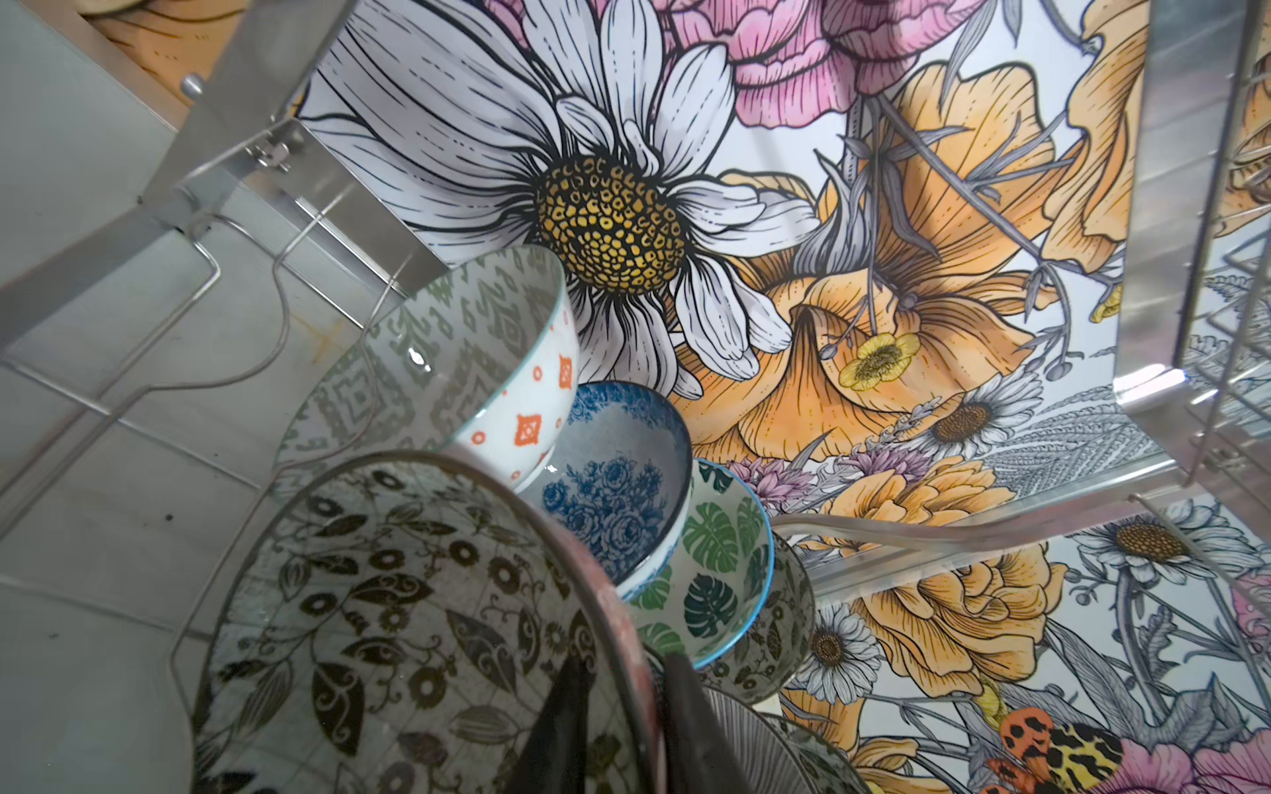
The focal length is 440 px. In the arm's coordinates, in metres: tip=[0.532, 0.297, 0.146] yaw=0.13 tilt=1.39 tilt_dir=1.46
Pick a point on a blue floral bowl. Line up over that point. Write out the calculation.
Blue floral bowl: pixel (611, 486)
Going straight down, the gripper lands at: (298, 767)
Offset right in the image ≈ 0.074 m
Offset up in the image ≈ 0.123 m
Image right, in the arm's axes = (cos(yaw), sin(yaw)) = (cos(0.13), sin(0.13)) = (0.992, 0.130)
Image up, in the arm's axes = (-sin(yaw), cos(yaw)) = (-0.130, 0.992)
Move = offset right × image right + offset up × image up = 0.074 × (0.992, 0.130) + 0.123 × (-0.130, 0.992) = (0.057, 0.132) m
New position = tip + move = (0.532, 0.297) + (0.057, 0.132) = (0.589, 0.429) m
Distance to move = √(0.057² + 0.132²) = 0.144 m
Lined up before the move (within 0.02 m)? 0.144 ≥ 0.02, so no
